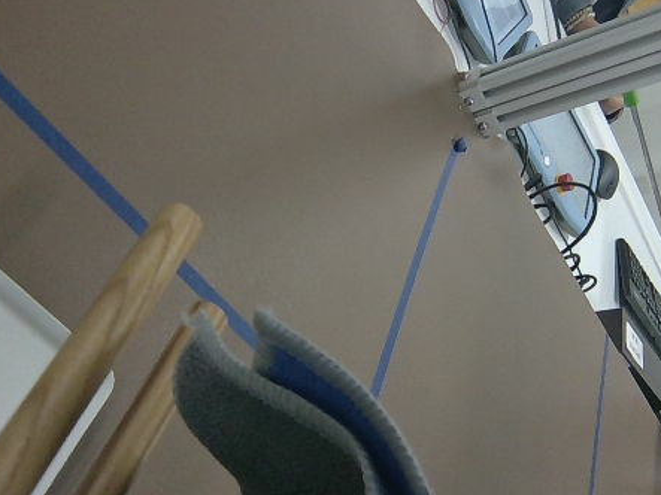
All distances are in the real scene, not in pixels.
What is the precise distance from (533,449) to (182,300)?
17.60 inches

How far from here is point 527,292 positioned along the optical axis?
2.453ft

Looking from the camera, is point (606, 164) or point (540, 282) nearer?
point (540, 282)

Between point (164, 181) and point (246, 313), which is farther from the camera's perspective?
point (246, 313)

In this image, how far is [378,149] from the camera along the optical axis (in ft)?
1.866

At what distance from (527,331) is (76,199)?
51.8 cm

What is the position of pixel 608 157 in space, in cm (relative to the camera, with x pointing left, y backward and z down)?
(-55.0, -134.8, -17.9)

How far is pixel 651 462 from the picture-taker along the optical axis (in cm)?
96.5

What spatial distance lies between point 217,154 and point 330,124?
0.124m

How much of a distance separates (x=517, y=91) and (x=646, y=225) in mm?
1040

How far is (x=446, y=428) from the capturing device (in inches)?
22.47

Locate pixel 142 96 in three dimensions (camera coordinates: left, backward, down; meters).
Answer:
(0.105, -0.394, -0.085)

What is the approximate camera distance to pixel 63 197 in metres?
0.346

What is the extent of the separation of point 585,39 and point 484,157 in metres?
0.159

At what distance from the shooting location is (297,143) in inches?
19.32

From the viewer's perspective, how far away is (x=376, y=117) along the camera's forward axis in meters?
0.578

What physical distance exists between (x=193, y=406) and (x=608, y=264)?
1.249m

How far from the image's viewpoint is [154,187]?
389 mm

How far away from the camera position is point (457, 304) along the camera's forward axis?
624mm

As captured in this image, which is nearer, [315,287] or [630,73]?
[315,287]

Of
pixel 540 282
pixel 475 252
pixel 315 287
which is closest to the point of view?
pixel 315 287

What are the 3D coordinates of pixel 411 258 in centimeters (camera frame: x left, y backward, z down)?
(-6.8, -57.9, 0.9)

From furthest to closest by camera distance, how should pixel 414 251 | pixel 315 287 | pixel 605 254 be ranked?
pixel 605 254, pixel 414 251, pixel 315 287
